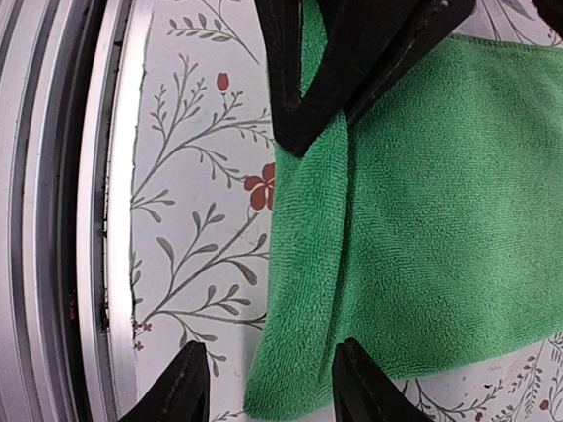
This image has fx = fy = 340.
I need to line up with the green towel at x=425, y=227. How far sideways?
right by 6.3 cm

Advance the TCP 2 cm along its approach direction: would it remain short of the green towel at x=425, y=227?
yes

